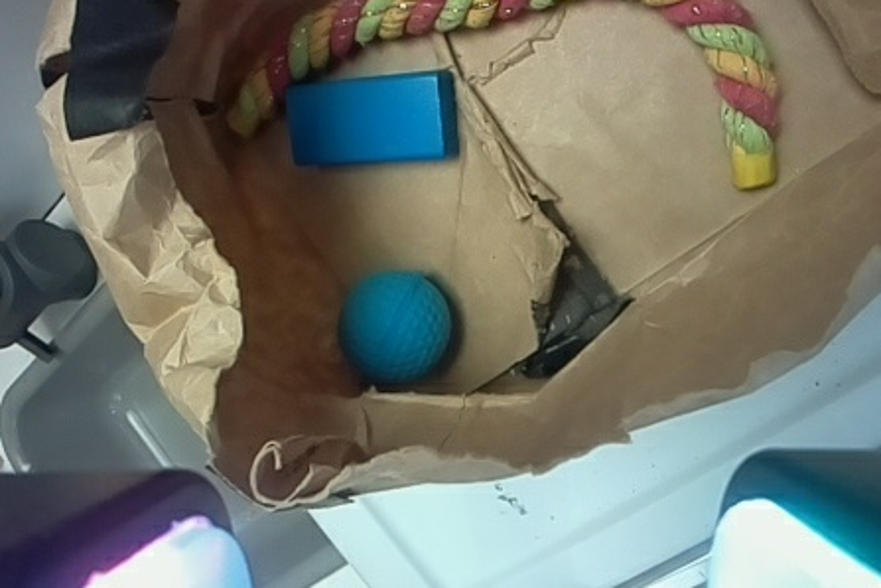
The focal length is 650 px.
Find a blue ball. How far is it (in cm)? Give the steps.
Position in the image: (395, 320)
Endpoints: (339, 328), (450, 328)
Size in the image = 450 − 339 = 111 px
Physical size ≈ 4.0 cm
Depth = focal length × physical size / size in the image = 650 × 4.0 / 111 = 23.4 cm
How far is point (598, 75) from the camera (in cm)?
22.5
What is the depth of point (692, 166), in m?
0.222
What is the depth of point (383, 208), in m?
0.256
